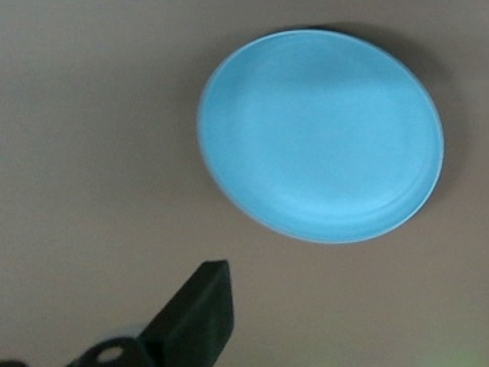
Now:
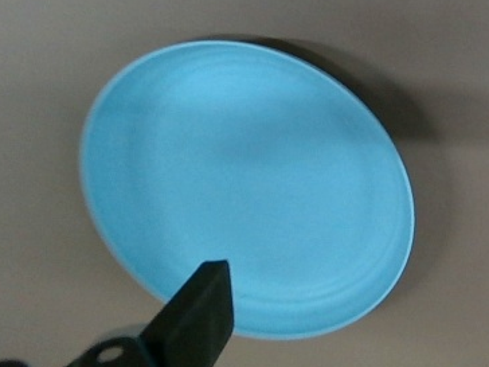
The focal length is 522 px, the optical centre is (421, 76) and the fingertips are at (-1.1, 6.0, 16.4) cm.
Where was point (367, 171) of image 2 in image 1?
[402, 109]
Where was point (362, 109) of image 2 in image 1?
[393, 62]
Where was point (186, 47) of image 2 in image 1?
[259, 42]
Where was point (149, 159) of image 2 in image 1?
[243, 125]
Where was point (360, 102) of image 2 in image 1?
[392, 57]
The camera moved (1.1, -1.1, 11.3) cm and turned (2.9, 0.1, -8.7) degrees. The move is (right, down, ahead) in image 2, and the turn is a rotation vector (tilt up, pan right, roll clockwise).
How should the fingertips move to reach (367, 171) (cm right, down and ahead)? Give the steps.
In image 1: (402, 109)
Lens distortion: small
With the camera's turn undone = (402, 109) rotated by (-2.9, -0.1, 8.7) degrees = (394, 132)
Disparity in y = 132 − 171 = -39 px
Pixels from centre = 132 − 76 = 56 px
Depth = (focal length × move down − pixels from centre × move ahead) ÷ disparity = (522 × (-1.1) − 56 × 11.3) ÷ (-39) = (-574.2 − 632.8) ÷ (-39) = -1207 ÷ (-39) = 30.9 cm
Right of the camera = (x − centre x) × depth ÷ focal length = (367 − 421) × 30.9 ÷ 522 = -3.2 cm
Down from the camera = (y − centre y) × depth ÷ focal length = (171 − 76) × 30.9 ÷ 522 = 5.6 cm
From the fingertips = (right, down, depth) − fingertips = (-3.2, 5.6, 30.9) − (-1.1, 6.0, 16.4) = (-2.1, -0.4, 14.5) cm
Between the fingers? no
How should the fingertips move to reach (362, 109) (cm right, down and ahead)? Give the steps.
In image 1: (393, 62)
Lens distortion: small
With the camera's turn undone = (393, 62) rotated by (-2.9, -0.1, 8.7) degrees = (393, 84)
Disparity in x = 393 − 362 = 31 px
Pixels from centre = 393 − 421 = -28 px
Depth = (focal length × move right − pixels from centre × move ahead) ÷ disparity = (522 × 1.1 − (-28) × 11.3) ÷ 31 = (574.2 − (-316.4)) ÷ 31 = 890.6 ÷ 31 = 28.7 cm
Right of the camera = (x − centre x) × depth ÷ focal length = (362 − 421) × 28.7 ÷ 522 = -3.2 cm
Down from the camera = (y − centre y) × depth ÷ focal length = (109 − 76) × 28.7 ÷ 522 = 1.8 cm
From the fingertips = (right, down, depth) − fingertips = (-3.2, 1.8, 28.7) − (-1.1, 6.0, 16.4) = (-2.1, -4.2, 12.3) cm
Between the fingers? no
